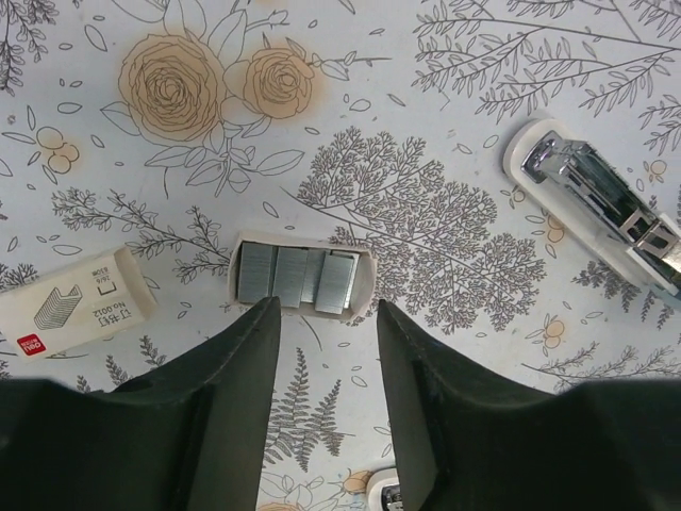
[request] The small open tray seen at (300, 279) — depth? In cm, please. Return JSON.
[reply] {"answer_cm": 18.1}
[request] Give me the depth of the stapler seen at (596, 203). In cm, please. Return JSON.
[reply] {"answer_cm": 16.5}
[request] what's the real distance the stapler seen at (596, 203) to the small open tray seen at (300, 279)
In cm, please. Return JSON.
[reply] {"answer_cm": 12.4}
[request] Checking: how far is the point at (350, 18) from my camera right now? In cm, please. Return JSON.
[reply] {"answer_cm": 15.9}
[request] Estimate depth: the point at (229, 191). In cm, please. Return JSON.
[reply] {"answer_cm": 17.5}
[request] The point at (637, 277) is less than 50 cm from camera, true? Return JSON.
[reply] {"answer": true}
